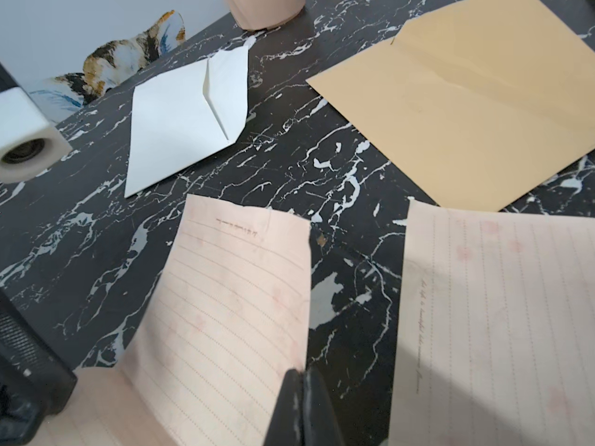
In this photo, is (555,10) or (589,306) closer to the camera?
(589,306)

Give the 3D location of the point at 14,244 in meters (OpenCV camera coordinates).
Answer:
(-0.253, 0.017, 0.290)

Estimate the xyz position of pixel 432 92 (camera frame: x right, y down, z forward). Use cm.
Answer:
(11.2, -10.0, 25.1)

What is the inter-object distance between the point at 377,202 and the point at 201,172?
0.516 ft

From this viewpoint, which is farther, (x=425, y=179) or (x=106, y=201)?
(x=106, y=201)

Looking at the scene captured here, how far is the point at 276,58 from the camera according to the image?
14.76 inches

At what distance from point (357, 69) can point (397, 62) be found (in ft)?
0.124

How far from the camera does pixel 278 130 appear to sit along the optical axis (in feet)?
0.924

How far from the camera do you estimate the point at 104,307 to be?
0.215m

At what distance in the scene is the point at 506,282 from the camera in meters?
0.152

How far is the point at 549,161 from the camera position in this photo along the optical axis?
18.2cm

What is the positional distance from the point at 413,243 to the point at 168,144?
0.254 m

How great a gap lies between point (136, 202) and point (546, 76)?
1.080 feet

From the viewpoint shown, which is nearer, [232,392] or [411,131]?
[232,392]

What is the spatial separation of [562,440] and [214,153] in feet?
0.892

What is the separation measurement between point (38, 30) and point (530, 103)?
0.616m

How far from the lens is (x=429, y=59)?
11.08 inches

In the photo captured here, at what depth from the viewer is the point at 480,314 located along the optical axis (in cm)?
14.7

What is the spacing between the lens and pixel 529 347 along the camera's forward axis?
0.134 metres

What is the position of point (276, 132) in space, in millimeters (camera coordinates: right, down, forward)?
(-19, -77, 281)

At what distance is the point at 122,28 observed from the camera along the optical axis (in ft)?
1.677

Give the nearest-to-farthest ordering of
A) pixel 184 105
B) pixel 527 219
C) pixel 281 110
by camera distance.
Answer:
1. pixel 527 219
2. pixel 281 110
3. pixel 184 105

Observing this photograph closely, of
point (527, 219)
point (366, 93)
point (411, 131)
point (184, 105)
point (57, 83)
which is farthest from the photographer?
point (57, 83)
